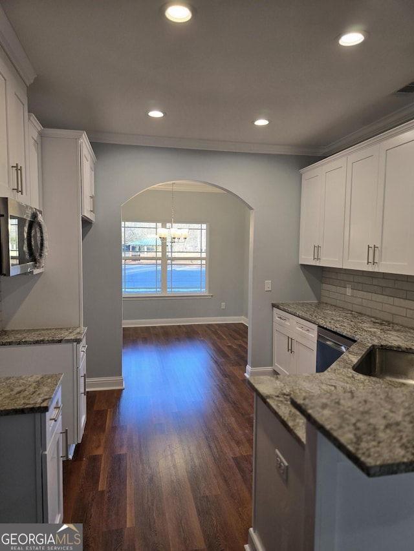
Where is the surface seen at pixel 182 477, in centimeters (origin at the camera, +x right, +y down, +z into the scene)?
(-16, 137, 245)

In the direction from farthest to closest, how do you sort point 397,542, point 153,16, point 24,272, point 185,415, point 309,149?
point 309,149 → point 185,415 → point 24,272 → point 153,16 → point 397,542

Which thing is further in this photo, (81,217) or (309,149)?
(309,149)

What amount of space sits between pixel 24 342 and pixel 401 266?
9.31 feet

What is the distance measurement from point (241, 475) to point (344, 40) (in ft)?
9.13

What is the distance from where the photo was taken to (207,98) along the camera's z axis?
111 inches

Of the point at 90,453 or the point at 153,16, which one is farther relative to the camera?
the point at 90,453

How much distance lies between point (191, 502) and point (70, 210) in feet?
7.54

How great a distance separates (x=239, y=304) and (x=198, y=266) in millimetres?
1162

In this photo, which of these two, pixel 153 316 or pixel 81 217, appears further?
pixel 153 316

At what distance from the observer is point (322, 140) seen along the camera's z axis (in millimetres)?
3938

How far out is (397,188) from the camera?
2812 millimetres

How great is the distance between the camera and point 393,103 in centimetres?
289

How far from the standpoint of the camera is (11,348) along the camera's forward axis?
8.42 feet

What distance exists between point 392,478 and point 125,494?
69.2 inches

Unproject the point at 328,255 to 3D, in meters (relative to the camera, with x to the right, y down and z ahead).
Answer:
(1.27, -0.21, 3.76)

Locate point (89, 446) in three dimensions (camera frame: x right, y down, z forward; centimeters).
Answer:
(-93, 135, 285)

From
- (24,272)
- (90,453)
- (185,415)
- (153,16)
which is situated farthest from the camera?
(185,415)

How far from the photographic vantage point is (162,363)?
4.90 metres

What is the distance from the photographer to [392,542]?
1157 millimetres

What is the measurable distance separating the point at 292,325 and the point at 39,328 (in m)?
2.44

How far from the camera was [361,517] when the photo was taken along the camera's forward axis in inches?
43.7

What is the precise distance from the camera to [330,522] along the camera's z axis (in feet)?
3.52
